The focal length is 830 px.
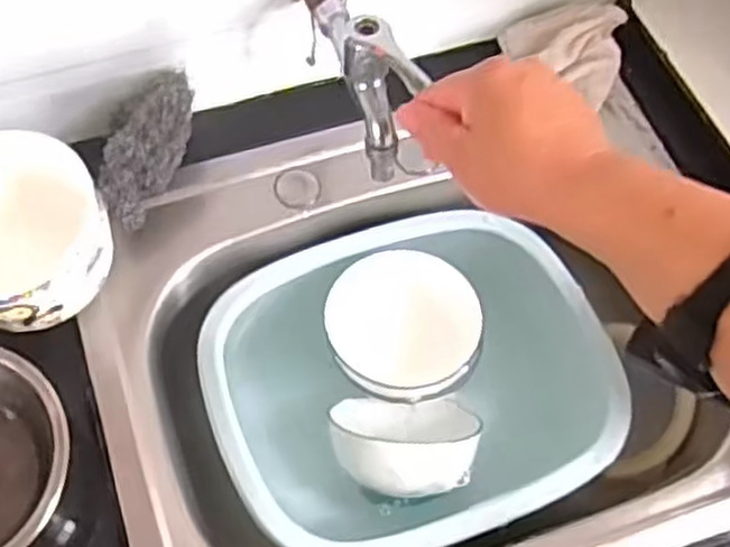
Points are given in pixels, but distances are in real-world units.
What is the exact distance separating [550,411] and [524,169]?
13.46 inches

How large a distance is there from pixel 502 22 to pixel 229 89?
0.253 metres

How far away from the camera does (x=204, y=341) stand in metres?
0.612

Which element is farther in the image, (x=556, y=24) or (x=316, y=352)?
(x=556, y=24)

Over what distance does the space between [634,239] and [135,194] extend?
36.8 cm

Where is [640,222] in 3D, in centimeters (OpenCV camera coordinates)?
(11.8, -2.1, 36.8)

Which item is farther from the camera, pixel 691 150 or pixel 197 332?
pixel 691 150

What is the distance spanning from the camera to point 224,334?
61.6 cm

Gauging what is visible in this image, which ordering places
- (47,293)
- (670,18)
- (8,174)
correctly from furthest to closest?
(670,18) → (8,174) → (47,293)

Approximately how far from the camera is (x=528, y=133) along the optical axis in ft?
1.323

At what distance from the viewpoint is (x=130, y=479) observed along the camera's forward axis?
0.527 m

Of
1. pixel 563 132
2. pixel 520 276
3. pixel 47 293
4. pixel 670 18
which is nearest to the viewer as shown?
pixel 563 132

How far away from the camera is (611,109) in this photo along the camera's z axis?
71.7 centimetres

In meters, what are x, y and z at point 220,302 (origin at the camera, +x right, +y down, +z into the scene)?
(-0.113, 0.023, 0.634)

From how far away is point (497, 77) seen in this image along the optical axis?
0.424 m

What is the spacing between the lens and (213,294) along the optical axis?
62.8cm

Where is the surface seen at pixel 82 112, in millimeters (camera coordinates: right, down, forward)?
(-215, -121, 620)

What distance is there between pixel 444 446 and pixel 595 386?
14.6 cm

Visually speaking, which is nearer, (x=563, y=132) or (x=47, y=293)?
(x=563, y=132)

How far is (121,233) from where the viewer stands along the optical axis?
635 millimetres

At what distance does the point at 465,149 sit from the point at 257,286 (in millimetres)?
267

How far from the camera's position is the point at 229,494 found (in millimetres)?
572

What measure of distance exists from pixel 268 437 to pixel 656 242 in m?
0.356
